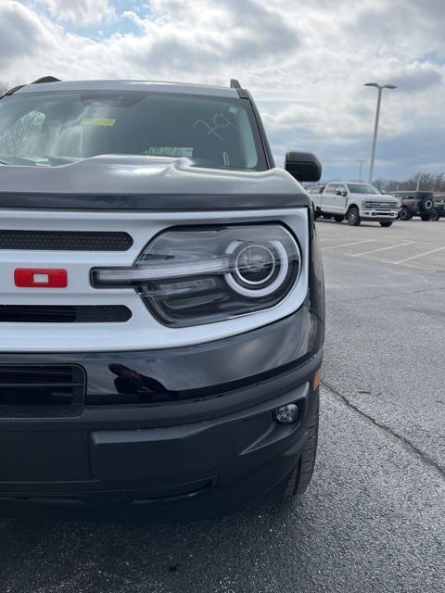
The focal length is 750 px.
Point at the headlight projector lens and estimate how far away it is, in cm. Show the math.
Position in the image: (255, 265)
Endpoints: (243, 283), (266, 247)
Size in the image = sqrt((266 - 243)^2 + (283 - 247)^2) = 43 px
Physical size: about 12.7 cm
Distance from the camera = focal length * physical size / size in the image = 750 * 12.7 / 43 = 221.5 cm
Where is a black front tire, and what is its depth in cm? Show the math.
Position in the image: (306, 456)
Endpoints: (295, 496), (319, 394)
Size in the image = sqrt((319 - 295)^2 + (496 - 394)^2) = 105 px
Physical size: about 33.7 cm
Distance from the camera = focal length * physical size / size in the image = 750 * 33.7 / 105 = 240.7 cm
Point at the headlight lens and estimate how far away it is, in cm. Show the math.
Position in the image: (210, 272)
Endpoints: (95, 285), (299, 259)
Size in the image = sqrt((299 - 95)^2 + (285 - 259)^2) = 206 px
Physical size: about 61.4 cm
Distance from the camera = focal length * physical size / size in the image = 750 * 61.4 / 206 = 223.5 cm
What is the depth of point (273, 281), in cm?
225.5
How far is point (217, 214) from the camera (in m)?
2.222
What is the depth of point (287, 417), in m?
2.262
